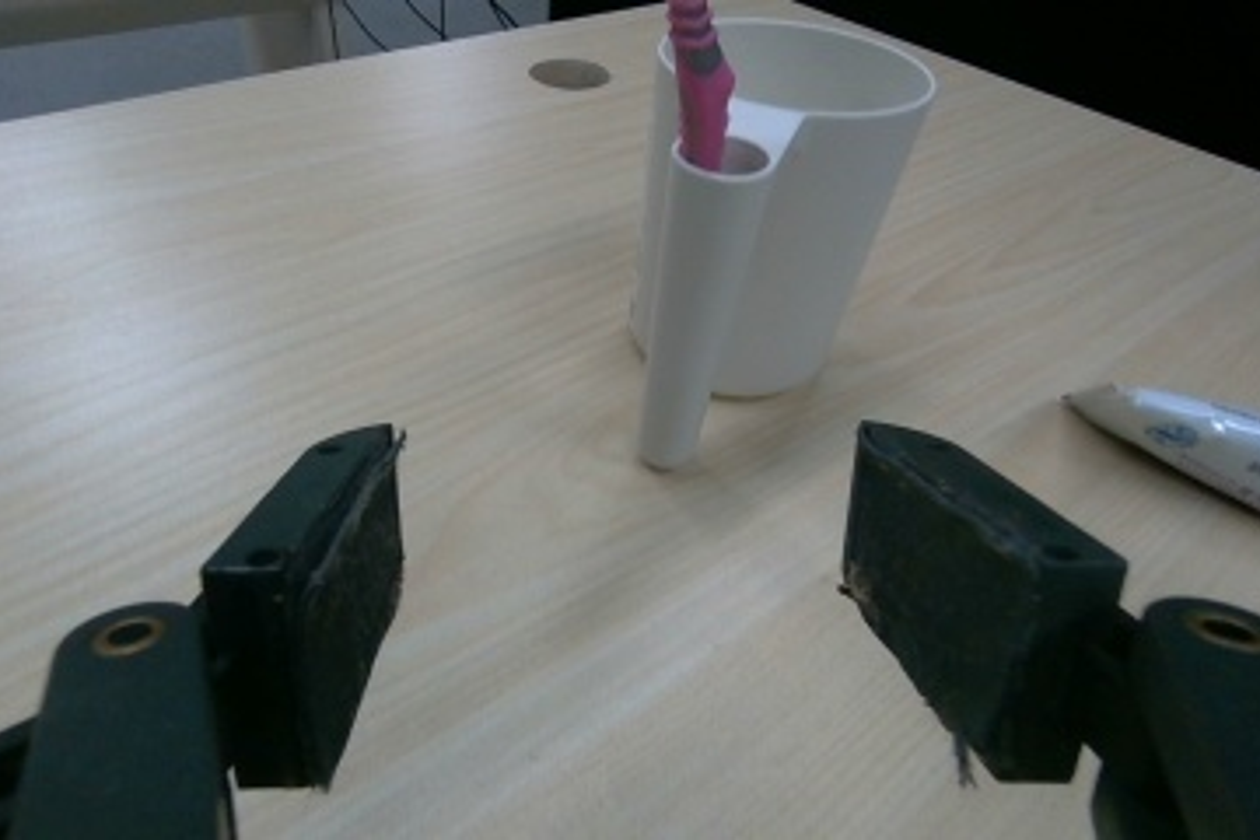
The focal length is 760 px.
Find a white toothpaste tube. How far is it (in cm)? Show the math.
Pixel: (1233, 446)
Edges: (1182, 471), (1218, 403)
Apparent span = sqrt((1218 - 1182)^2 + (471 - 403)^2) = 77 px
Real span ≈ 2.3 cm
Depth = focal length * real span / apparent span = 760 * 2.3 / 77 = 22.7 cm
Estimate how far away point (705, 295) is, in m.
0.181
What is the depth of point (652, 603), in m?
0.197
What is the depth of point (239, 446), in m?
0.226
